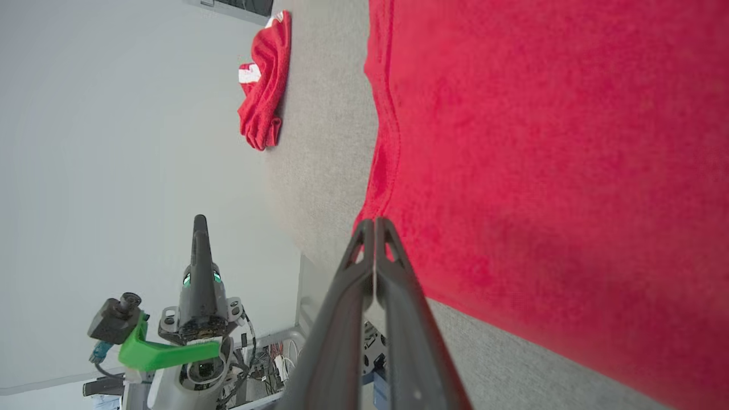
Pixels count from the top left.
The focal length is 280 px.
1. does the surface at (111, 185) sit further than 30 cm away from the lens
yes
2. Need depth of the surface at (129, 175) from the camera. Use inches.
~30.5 in
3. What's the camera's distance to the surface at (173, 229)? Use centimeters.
~84.4 cm
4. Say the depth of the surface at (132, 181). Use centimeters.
~78.0 cm
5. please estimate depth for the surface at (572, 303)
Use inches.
~4.6 in
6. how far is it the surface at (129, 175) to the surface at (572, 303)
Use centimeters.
~100.4 cm
